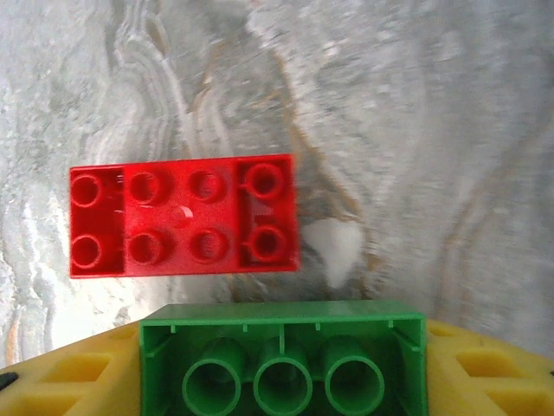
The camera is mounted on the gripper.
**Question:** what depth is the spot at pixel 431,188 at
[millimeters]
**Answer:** 108mm

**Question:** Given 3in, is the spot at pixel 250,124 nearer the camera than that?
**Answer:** no

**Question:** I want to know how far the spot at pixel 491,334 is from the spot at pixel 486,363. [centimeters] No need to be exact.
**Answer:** 4cm

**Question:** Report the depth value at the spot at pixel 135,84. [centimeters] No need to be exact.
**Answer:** 12cm

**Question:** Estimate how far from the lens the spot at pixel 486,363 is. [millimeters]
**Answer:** 71mm

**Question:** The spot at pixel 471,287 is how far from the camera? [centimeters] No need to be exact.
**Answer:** 10cm

